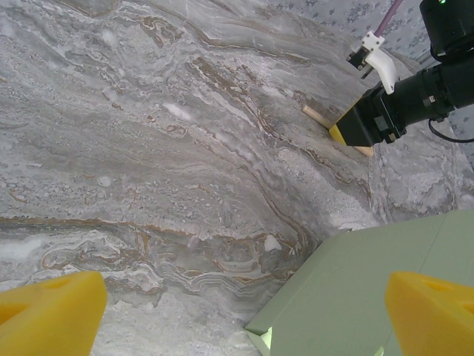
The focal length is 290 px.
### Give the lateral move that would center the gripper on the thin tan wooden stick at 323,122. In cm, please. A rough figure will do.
Right 12 cm

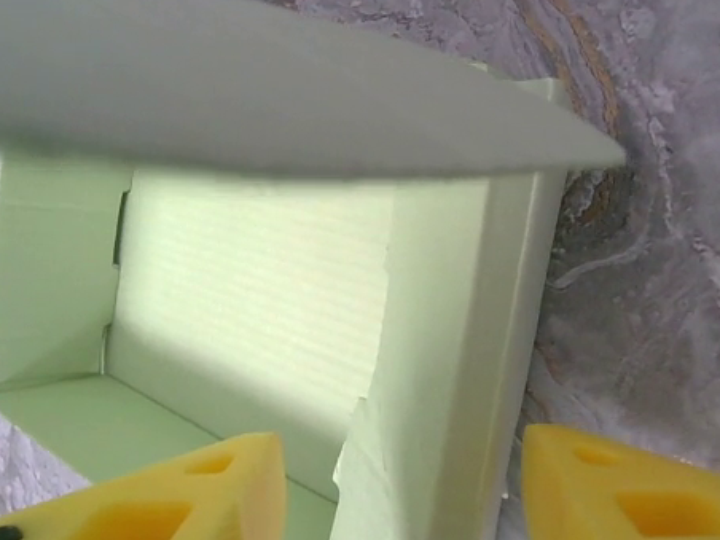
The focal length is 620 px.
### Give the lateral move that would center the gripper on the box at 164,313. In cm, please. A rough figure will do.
Left 7 cm

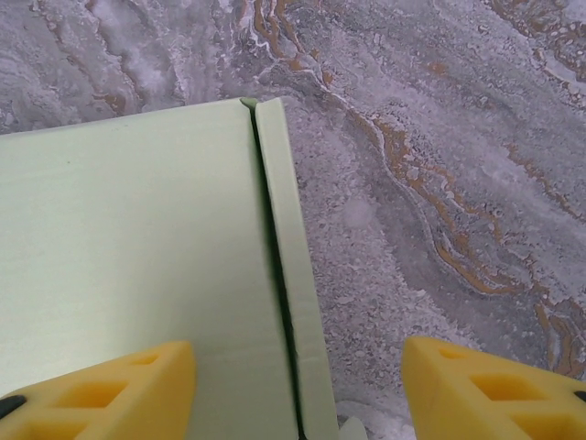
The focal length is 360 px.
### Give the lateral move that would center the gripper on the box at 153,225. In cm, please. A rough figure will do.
Left 4 cm

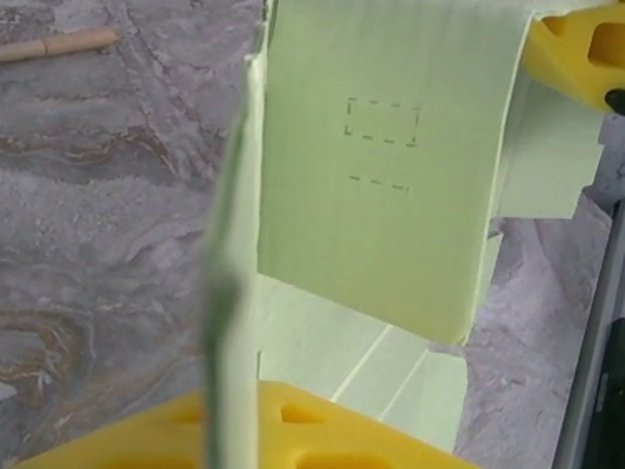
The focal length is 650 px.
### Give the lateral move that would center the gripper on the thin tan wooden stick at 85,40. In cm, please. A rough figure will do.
Left 11 cm

